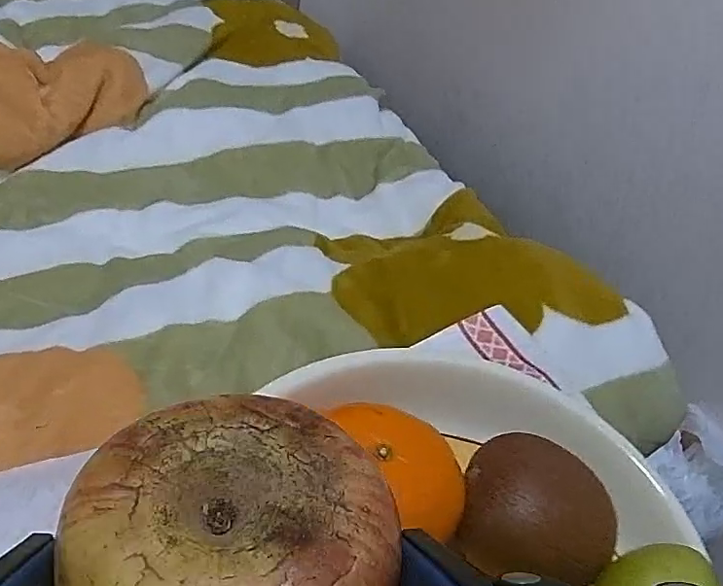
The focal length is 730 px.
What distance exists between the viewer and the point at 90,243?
0.596 m

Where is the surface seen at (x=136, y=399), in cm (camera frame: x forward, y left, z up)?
(42.5, 13.6, -6.5)

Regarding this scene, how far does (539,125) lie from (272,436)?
817mm

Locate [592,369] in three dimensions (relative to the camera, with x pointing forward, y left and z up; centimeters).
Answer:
(49.9, -16.6, -5.1)

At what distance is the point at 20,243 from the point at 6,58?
10.04 inches

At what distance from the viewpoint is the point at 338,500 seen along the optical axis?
12.9cm

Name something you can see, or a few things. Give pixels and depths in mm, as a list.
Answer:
- large yellow-red apple (229,565): 113 mm
- cream bowl (465,383): 277 mm

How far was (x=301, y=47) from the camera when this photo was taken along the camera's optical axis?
3.088 ft

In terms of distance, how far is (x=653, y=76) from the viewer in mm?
724

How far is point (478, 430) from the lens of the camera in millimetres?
281

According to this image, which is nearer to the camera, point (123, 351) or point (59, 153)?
point (123, 351)

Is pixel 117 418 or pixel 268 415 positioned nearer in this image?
pixel 268 415

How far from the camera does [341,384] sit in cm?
25.7

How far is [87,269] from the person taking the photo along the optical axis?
22.29 inches

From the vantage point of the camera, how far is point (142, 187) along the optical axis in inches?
26.11

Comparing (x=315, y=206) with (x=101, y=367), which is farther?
(x=315, y=206)

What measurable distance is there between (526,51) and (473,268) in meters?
0.460

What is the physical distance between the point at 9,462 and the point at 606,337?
0.415 metres
